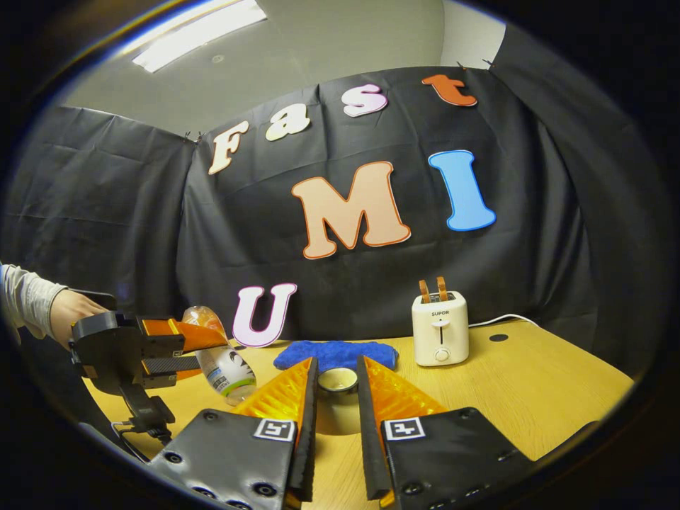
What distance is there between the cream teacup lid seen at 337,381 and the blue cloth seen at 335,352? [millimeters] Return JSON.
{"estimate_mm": 496}
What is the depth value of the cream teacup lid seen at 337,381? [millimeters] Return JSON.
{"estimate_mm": 122}
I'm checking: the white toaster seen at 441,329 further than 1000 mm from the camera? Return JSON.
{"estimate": false}
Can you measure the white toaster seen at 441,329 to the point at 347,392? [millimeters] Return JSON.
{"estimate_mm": 390}
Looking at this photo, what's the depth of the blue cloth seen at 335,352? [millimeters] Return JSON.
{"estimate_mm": 570}
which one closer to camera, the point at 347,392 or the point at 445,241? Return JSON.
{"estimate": "point at 347,392"}
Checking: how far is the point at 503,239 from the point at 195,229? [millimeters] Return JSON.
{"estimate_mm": 1353}
